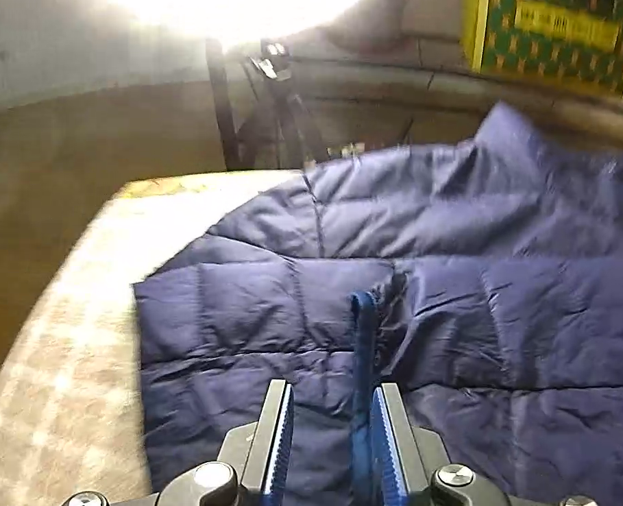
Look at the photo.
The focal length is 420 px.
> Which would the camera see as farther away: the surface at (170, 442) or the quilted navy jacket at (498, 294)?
The quilted navy jacket at (498, 294)
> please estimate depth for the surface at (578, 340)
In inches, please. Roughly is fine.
7 inches
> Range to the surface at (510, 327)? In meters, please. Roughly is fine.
0.19 meters
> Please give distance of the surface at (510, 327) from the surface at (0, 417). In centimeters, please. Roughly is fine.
31 centimeters
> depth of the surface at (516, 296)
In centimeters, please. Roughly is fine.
20 centimeters
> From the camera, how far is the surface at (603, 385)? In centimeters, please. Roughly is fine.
16 centimeters
